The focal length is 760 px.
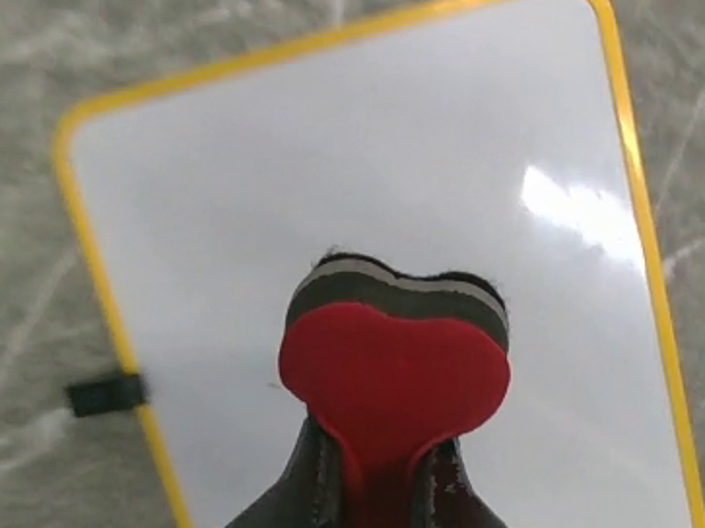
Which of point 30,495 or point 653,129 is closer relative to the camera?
point 30,495

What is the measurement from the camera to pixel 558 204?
10.76 inches

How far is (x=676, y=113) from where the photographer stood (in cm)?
50.2

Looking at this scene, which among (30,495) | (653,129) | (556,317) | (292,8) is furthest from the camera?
(653,129)

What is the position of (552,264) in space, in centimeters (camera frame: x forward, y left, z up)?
(27.6, -7.4, 0.0)

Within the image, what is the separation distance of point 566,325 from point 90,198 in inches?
7.39

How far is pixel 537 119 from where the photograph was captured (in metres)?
0.271

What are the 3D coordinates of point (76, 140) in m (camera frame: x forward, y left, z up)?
(0.304, 0.103, 0.046)

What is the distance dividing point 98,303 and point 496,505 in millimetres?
186

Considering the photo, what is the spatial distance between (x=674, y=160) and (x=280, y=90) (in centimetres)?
32.1

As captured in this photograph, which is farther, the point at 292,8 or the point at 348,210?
the point at 292,8

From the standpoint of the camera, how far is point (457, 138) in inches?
10.91

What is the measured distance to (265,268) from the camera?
0.297m

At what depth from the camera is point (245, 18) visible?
36.6 cm

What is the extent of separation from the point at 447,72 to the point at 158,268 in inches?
5.21

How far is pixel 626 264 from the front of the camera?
10.67 inches

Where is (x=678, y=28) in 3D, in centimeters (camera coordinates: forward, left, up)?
(50.4, -21.7, 15.7)

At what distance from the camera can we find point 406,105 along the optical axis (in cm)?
27.9

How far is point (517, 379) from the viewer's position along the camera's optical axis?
0.284 m

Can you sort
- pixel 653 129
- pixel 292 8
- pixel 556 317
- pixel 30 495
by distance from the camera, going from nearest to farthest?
pixel 556 317
pixel 30 495
pixel 292 8
pixel 653 129

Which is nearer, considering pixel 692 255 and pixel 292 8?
pixel 292 8

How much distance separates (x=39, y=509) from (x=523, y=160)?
0.783 feet

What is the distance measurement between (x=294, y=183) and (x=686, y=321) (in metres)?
0.334
